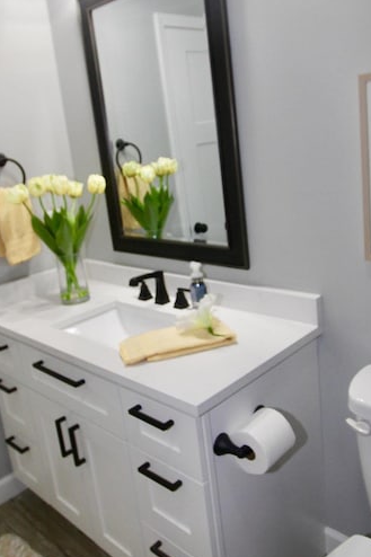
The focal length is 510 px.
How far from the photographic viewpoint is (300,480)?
4.93 feet

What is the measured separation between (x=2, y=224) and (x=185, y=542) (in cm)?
132

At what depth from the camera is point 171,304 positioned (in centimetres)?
181

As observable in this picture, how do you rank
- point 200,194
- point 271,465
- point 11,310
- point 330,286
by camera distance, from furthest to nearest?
1. point 11,310
2. point 200,194
3. point 330,286
4. point 271,465

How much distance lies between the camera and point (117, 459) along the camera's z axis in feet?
4.91

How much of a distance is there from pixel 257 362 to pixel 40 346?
2.42 ft

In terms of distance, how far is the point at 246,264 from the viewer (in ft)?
5.29

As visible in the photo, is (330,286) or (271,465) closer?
(271,465)

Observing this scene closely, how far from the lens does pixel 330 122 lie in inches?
50.6

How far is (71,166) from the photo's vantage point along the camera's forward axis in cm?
224

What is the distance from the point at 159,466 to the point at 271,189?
0.82 m

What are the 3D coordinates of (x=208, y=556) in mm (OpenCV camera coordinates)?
(60, 688, 1269)

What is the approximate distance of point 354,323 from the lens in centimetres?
138

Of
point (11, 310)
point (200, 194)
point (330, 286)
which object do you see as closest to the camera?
point (330, 286)

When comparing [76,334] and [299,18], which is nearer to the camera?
[299,18]

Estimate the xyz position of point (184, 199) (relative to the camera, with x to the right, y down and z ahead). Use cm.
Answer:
(0, -28, 175)

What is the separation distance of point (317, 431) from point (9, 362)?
1126 mm

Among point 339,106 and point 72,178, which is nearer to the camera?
point 339,106

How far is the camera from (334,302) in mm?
1414

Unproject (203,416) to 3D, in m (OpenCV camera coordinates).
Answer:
(0.04, 0.31, 1.16)

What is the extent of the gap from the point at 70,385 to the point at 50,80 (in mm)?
1297

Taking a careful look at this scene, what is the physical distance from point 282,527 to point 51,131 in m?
1.73

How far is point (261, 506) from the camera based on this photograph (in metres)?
1.37
